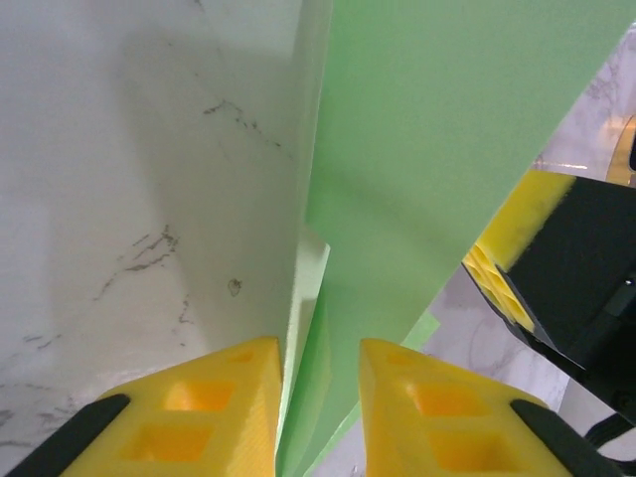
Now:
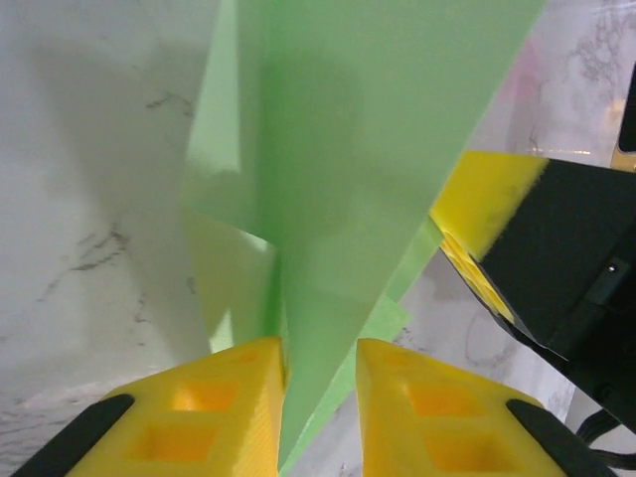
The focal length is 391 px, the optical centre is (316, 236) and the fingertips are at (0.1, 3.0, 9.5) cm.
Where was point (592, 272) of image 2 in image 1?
[612, 286]
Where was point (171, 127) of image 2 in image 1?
[225, 134]
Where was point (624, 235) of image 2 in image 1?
out of view
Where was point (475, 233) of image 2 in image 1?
[503, 244]
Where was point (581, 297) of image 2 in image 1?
[601, 309]
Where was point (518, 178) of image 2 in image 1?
[546, 194]
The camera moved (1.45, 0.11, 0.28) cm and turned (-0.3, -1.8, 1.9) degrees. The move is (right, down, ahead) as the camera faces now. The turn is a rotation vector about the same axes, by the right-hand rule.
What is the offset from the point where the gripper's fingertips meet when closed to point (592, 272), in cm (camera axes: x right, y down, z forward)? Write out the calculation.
Match in image 1: (612, 286)
Lens distortion: small
Corrected for the turn = (612, 286) rotated by (0.3, 1.8, -1.9) degrees = (633, 275)
Disparity in x = 633 - 592 = 41 px
Pixels from centre = 633 - 316 = 317 px
Depth = (focal length * move right - pixels from centre * move ahead) / disparity = (391 * 1.45 - 317 * 0.28) / 41 = (566.95 - 88.76) / 41 = 478.19 / 41 = 11.7 cm
Right of the camera = (x - centre x) * depth / focal length = (592 - 316) * 11.7 / 391 = 8.3 cm
Down from the camera = (y - centre y) * depth / focal length = (272 - 236) * 11.7 / 391 = 1.1 cm
Offset = (right, down, depth) - fingertips = (8.3, 1.1, 11.7) - (0.1, 3.0, 9.5) = (8.2, -1.9, 2.2) cm
If I closed now, would that point be between the fingertips? no
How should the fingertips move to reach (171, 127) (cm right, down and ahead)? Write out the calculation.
Match in image 1: (225, 134)
Lens distortion: small
Corrected for the turn = (225, 134) rotated by (0.3, 1.8, -1.9) degrees = (234, 135)
Disparity in x = 234 - 171 = 63 px
Pixels from centre = 234 - 316 = -82 px
Depth = (focal length * move right - pixels from centre * move ahead) / disparity = (391 * 1.45 - (-82) * 0.28) / 63 = (566.95 - (-22.96)) / 63 = 589.91 / 63 = 9.4 cm
Right of the camera = (x - centre x) * depth / focal length = (171 - 316) * 9.4 / 391 = -3.5 cm
Down from the camera = (y - centre y) * depth / focal length = (127 - 236) * 9.4 / 391 = -2.6 cm
Offset = (right, down, depth) - fingertips = (-3.5, -2.6, 9.4) - (0.1, 3.0, 9.5) = (-3.6, -5.6, -0.1) cm
If I closed now, would that point be between the fingertips? no
